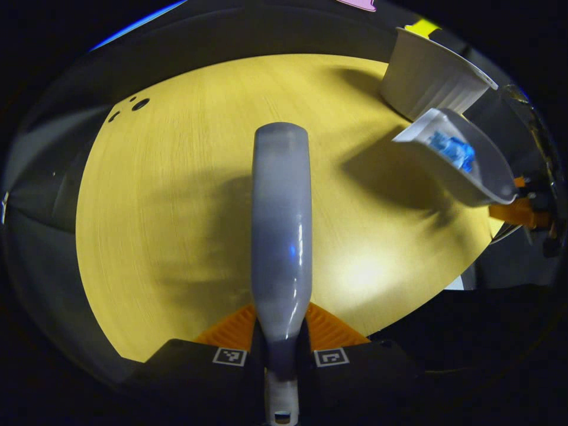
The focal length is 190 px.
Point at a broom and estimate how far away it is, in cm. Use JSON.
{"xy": [281, 225], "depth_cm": 10.7}
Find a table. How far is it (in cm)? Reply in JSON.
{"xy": [170, 207], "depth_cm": 20.9}
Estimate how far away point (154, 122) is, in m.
0.244
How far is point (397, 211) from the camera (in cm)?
21.0
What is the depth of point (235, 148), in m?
0.227
